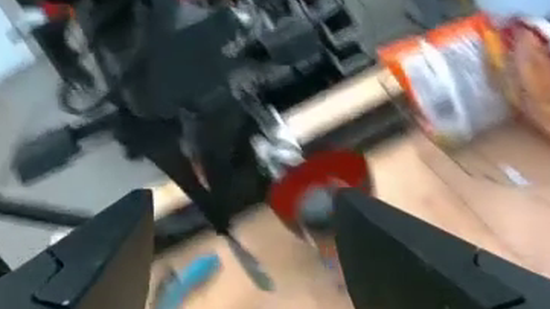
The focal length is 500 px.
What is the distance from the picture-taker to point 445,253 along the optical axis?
0.078 metres

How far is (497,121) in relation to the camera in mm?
586

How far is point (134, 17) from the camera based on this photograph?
233 millimetres

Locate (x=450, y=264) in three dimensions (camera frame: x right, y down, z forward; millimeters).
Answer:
(24, 15, 74)

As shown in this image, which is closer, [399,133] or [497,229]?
[497,229]

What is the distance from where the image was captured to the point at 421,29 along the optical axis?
2683 millimetres

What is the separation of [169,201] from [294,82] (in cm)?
162.6

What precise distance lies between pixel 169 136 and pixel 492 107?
1.403 feet

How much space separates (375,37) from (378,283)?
289.2 cm

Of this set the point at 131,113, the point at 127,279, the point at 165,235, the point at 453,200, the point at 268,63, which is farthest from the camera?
the point at 165,235

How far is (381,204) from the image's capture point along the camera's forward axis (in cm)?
9.9

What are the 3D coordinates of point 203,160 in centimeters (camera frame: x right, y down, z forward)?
(-4.1, 0.3, 27.6)

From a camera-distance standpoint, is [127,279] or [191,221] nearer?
[127,279]

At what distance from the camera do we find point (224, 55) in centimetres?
21.7

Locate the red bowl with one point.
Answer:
[323, 181]

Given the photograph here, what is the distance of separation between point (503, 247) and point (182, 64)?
1.236 ft

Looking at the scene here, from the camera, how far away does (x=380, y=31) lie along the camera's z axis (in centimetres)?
287.5

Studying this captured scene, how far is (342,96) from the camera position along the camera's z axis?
0.786 meters
